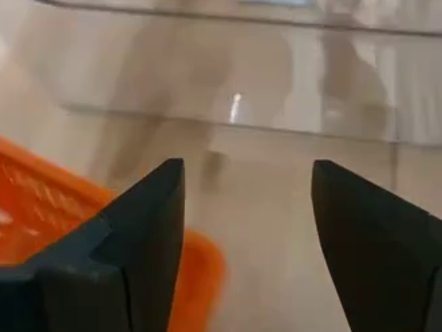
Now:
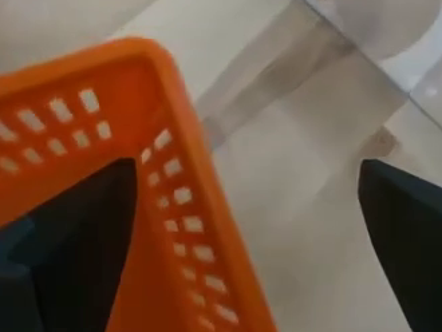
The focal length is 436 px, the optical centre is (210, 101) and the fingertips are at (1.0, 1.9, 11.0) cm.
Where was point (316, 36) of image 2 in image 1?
[133, 127]
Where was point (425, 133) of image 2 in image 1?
[246, 138]
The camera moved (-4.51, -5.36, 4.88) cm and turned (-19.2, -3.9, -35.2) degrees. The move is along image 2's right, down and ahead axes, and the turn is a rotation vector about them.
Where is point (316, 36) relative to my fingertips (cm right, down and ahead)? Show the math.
In image 1: (133, 127)
Lens distortion: small
With the camera's turn undone = (133, 127) rotated by (19.2, 3.9, 35.2) degrees = (203, -56)
Shift in x = 203 − 316 = -113 px
Pixels from centre = 203 − 210 = -7 px
Depth = (focal length × move right − pixels from centre × move ahead) ÷ shift = (436 × (-4.51) − (-7) × 4.88) ÷ (-113) = (-1966.36 − (-34.16)) ÷ (-113) = -1932.2 ÷ (-113) = 17.1 cm
Right of the camera = (x − centre x) × depth ÷ focal length = (316 − 210) × 17.1 ÷ 436 = 4.2 cm
Down from the camera = (y − centre y) × depth ÷ focal length = (36 − 101) × 17.1 ÷ 436 = -2.5 cm
Offset = (right, down, depth) − fingertips = (4.2, -2.5, 17.1) − (1.0, 1.9, 11.0) = (3.2, -4.4, 6.1) cm
Between the fingers? no
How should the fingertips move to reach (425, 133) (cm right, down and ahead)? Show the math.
In image 1: (246, 138)
Lens distortion: small
With the camera's turn undone = (246, 138) rotated by (19.2, 3.9, 35.2) degrees = (291, 22)
Shift in x = 291 − 425 = -134 px
Pixels from centre = 291 − 210 = 81 px
Depth = (focal length × move right − pixels from centre × move ahead) ÷ shift = (436 × (-4.51) − 81 × 4.88) ÷ (-134) = (-1966.36 − 395.28) ÷ (-134) = -2361.64 ÷ (-134) = 17.6 cm
Right of the camera = (x − centre x) × depth ÷ focal length = (425 − 210) × 17.6 ÷ 436 = 8.7 cm
Down from the camera = (y − centre y) × depth ÷ focal length = (133 − 101) × 17.6 ÷ 436 = 1.3 cm
Offset = (right, down, depth) − fingertips = (8.7, 1.3, 17.6) − (1.0, 1.9, 11.0) = (7.7, -0.6, 6.6) cm
Between the fingers? no
